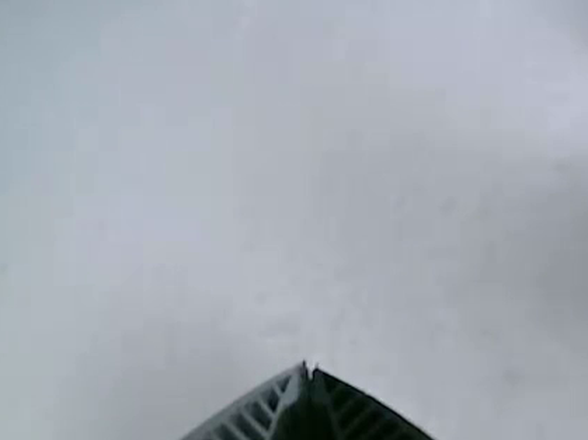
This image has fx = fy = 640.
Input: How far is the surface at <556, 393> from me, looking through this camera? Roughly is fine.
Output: About 18 centimetres.
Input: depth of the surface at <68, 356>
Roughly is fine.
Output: About 23 centimetres.
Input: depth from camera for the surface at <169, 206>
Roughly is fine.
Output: About 25 centimetres.
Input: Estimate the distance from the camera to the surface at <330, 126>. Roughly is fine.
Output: About 25 centimetres.
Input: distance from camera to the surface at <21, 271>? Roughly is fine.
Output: About 25 centimetres.
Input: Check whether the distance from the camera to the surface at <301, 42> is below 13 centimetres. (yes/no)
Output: No.
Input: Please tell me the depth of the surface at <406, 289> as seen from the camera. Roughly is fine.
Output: About 21 centimetres.
